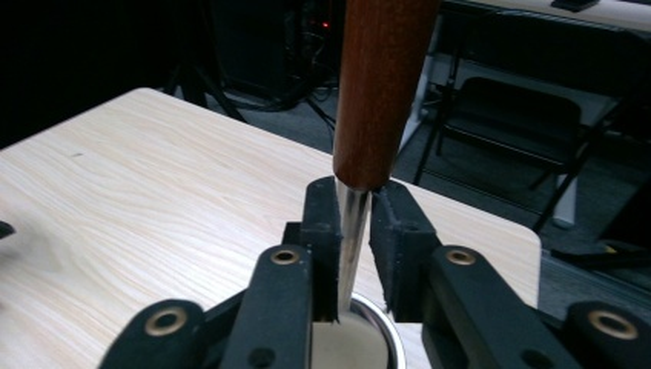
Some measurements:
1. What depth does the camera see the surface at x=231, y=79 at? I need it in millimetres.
around 1723 millimetres
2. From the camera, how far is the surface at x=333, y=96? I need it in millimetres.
around 1912 millimetres
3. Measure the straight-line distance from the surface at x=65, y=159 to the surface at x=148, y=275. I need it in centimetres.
around 29.6 centimetres
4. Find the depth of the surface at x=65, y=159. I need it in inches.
around 21.0 inches
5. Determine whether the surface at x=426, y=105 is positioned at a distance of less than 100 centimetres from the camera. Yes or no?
no
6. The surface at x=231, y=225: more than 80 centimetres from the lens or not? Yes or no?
no
